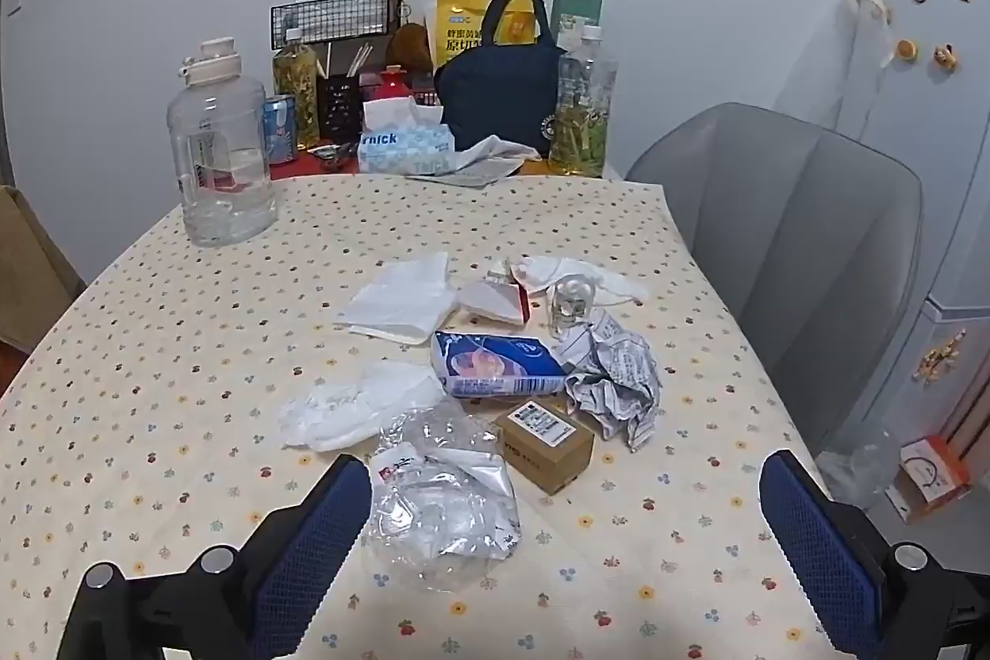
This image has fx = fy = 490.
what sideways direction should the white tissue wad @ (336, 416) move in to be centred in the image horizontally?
right
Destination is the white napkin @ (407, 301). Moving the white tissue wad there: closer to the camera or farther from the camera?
farther
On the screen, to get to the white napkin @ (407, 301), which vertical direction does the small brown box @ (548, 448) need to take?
up
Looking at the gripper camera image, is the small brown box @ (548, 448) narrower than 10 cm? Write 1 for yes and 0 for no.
1
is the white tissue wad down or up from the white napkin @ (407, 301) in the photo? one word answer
down
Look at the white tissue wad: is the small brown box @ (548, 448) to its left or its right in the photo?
right
